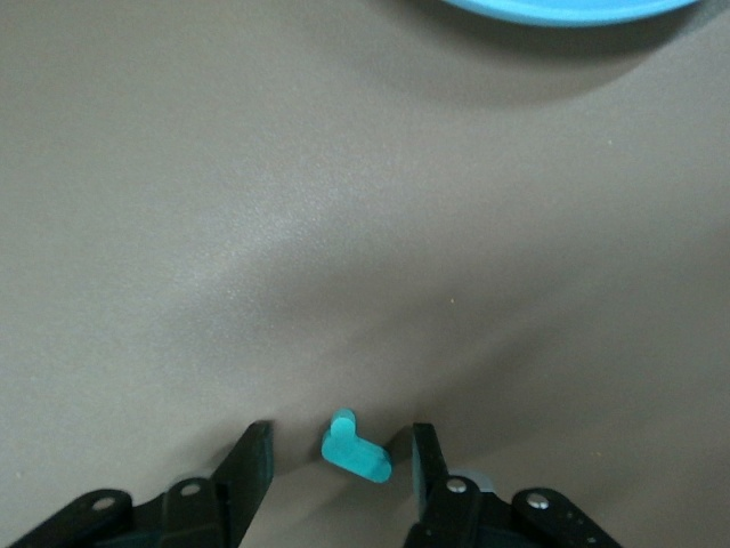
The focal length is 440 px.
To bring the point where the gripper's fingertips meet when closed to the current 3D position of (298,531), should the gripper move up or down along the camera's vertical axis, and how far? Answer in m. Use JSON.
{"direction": "down", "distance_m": 0.025}

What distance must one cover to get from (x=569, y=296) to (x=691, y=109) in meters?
0.080

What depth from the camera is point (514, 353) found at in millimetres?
155

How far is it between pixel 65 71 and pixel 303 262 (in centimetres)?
10.3

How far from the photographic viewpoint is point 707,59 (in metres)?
0.158

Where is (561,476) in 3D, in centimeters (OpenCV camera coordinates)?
(6.8, 7.0, 15.5)

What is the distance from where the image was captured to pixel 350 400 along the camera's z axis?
152 millimetres

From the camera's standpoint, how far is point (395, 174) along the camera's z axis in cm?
15.3

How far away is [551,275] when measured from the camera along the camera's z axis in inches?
6.10

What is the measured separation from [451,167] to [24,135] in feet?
0.476

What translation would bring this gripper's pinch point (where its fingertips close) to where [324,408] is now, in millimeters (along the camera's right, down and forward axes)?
(-5, -18, -12)

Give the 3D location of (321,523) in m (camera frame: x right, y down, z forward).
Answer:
(-0.016, 0.085, 0.152)

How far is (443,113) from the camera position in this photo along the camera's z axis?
0.153 m

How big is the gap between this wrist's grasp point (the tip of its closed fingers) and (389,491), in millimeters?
24

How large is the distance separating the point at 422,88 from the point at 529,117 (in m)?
0.039

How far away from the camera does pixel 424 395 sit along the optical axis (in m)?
0.153

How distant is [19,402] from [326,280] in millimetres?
112

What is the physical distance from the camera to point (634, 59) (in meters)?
0.156

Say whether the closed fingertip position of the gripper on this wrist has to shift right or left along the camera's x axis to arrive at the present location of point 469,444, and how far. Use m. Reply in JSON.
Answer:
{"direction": "right", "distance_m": 0.046}

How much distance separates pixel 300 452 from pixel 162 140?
11.7 cm

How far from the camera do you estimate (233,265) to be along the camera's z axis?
0.151 metres

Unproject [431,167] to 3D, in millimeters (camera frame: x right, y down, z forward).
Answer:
(22, -39, 153)
